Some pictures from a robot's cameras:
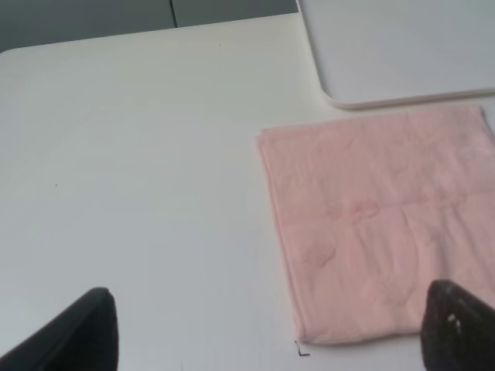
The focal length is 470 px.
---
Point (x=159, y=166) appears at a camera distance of 495 millimeters.
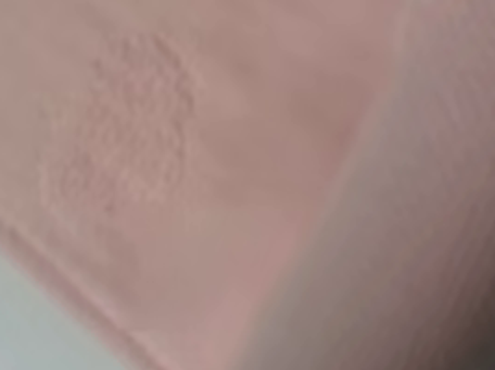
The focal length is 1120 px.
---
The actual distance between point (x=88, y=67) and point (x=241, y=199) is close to 37 millimeters.
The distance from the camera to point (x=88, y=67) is 207 millimeters.
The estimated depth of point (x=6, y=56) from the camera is 208 millimeters.
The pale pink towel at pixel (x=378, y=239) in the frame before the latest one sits 425 millimeters from the camera.
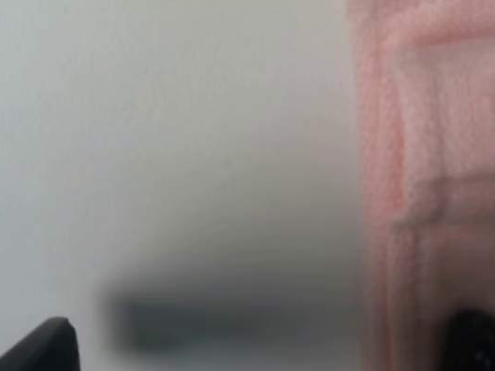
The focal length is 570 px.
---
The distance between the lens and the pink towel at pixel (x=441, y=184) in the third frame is 105 millimeters.
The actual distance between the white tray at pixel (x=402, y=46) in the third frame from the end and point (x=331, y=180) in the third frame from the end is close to 237 millimeters.
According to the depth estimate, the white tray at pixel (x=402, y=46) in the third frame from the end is 595 millimeters from the camera.
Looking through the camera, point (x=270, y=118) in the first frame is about 532 millimeters away.
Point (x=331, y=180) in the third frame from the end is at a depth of 471 millimeters.
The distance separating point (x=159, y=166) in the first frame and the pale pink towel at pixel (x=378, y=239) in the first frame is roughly 232 millimeters.
